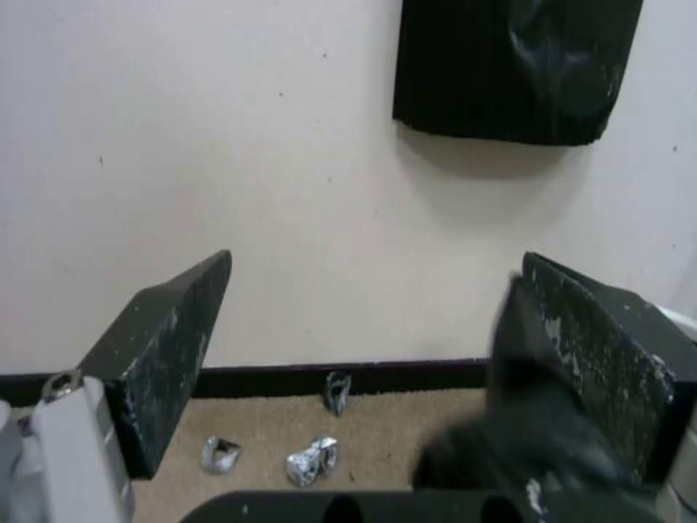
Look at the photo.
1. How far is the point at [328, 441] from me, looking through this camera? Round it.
62 cm
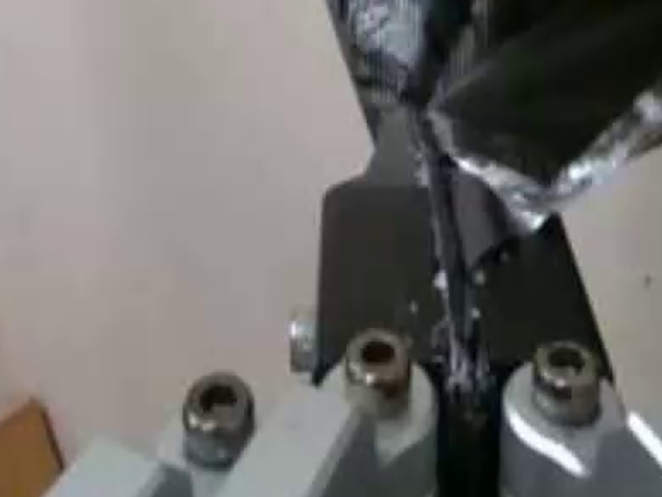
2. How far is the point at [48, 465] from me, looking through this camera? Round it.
143 cm
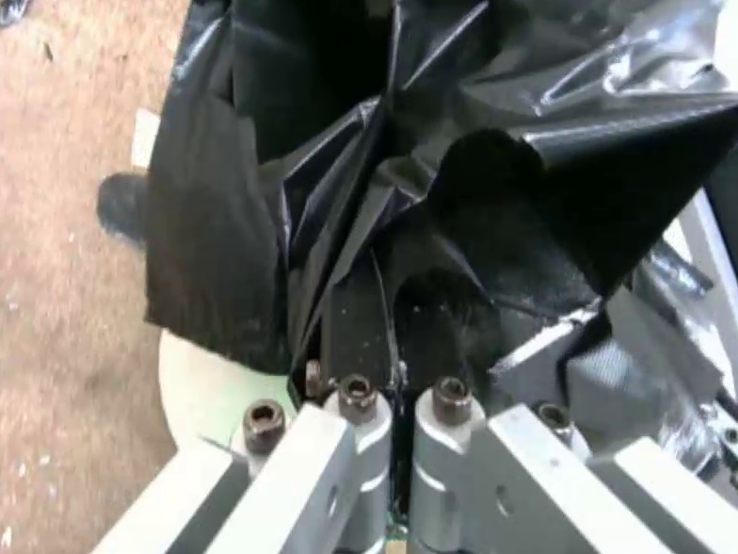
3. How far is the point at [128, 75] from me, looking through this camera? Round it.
48 cm
